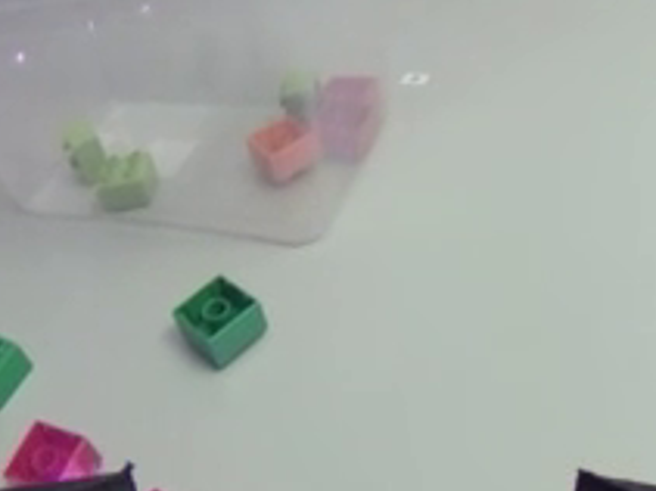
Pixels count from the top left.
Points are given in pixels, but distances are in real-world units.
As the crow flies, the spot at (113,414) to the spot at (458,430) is 16.2 centimeters.
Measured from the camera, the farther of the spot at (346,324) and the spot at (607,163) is the spot at (607,163).
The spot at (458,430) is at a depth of 28.4 centimeters.
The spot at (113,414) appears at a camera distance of 32.1 centimeters.
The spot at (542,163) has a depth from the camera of 40.3 centimeters.
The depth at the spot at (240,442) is 29.7 centimeters.
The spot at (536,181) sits 39.1 centimeters from the camera.
